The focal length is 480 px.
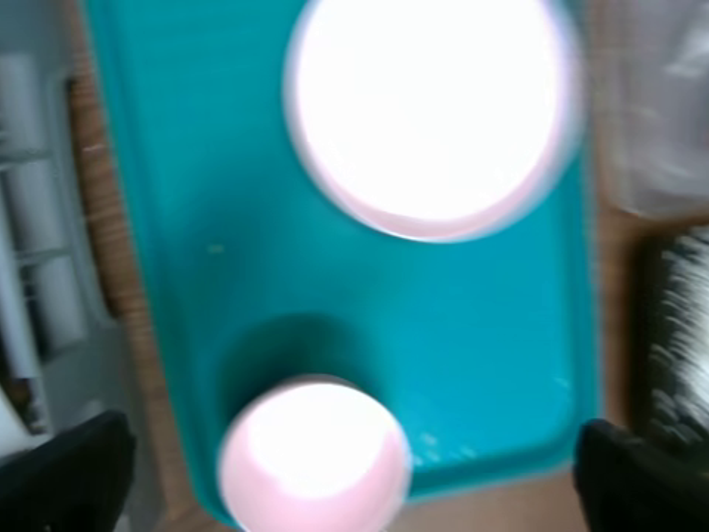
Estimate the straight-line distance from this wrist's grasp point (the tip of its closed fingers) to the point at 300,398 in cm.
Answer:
22.3

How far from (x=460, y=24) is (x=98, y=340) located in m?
0.301

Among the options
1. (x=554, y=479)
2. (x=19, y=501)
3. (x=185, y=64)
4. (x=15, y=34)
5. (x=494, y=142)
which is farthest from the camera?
(x=554, y=479)

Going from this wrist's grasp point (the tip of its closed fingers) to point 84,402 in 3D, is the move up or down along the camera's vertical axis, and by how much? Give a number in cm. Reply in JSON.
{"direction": "down", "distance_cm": 4.2}

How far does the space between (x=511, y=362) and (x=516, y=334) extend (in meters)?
0.022

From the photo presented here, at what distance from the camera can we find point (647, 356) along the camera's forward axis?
36.8 cm

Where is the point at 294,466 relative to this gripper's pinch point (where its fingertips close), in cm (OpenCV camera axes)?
(-4.0, 10.2, 23.0)

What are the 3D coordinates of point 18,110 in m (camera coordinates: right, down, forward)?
(-0.173, -0.080, 0.245)

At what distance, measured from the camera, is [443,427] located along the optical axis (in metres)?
0.361

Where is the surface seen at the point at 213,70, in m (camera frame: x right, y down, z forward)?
(-0.089, -0.124, 0.303)

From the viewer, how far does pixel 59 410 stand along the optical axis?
0.787 feet

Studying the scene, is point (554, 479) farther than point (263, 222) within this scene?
Yes

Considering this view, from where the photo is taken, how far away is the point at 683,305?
36.8 cm

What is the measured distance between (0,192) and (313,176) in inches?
6.77

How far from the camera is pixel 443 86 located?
316mm

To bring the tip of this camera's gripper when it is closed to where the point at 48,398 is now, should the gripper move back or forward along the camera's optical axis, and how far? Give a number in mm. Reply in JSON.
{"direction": "forward", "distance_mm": 137}

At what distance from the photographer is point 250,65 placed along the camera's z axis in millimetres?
306

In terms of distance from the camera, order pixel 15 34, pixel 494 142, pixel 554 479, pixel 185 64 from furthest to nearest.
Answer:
pixel 554 479
pixel 494 142
pixel 185 64
pixel 15 34

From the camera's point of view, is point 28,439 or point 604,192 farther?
point 604,192

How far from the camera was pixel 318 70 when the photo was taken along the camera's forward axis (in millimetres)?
297

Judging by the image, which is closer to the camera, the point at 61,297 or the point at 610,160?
the point at 61,297

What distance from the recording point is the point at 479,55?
1.032ft

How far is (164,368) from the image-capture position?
0.324 m

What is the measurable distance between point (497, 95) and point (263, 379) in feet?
0.828

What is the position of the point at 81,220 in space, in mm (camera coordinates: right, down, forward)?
(-163, -27, 285)

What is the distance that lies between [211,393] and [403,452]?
0.455ft

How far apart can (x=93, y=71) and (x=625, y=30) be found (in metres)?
0.347
